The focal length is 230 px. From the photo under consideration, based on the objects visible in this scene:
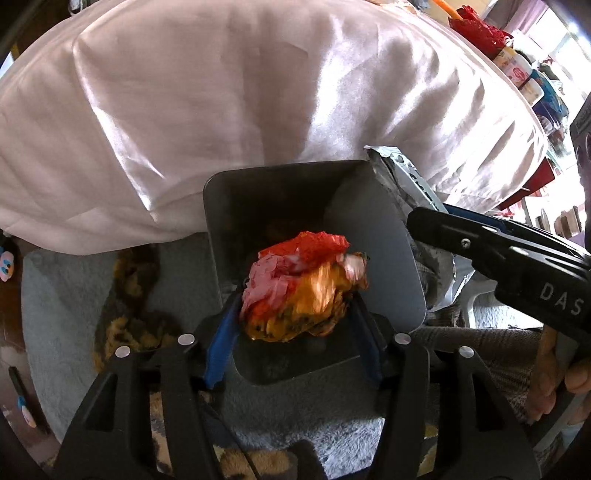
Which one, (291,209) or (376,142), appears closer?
(376,142)

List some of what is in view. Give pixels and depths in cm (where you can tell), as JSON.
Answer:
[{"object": "pinkish-white cloth", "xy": [221, 110], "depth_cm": 13.7}, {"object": "open grey bin", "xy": [388, 236], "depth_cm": 24.4}, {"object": "grey fluffy rug", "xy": [66, 295]}]

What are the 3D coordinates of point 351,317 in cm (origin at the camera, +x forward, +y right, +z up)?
(9.7, 2.5, -3.6)

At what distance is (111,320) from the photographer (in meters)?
0.241

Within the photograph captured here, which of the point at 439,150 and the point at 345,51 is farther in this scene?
the point at 439,150

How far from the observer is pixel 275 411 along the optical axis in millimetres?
324

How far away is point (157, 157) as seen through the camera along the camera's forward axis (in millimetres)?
158

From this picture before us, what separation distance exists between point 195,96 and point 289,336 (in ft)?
0.501

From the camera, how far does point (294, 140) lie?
0.600ft

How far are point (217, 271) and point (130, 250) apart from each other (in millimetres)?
287

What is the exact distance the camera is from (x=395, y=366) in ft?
0.204

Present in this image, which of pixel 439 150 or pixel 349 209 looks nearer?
pixel 439 150

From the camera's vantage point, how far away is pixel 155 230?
0.788 ft

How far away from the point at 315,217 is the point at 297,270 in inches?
10.32

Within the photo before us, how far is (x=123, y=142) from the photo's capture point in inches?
5.03

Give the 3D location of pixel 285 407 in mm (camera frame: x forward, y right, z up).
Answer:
(331, -19, -311)

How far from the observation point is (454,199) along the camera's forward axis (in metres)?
0.290

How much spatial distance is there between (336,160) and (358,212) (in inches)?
3.43
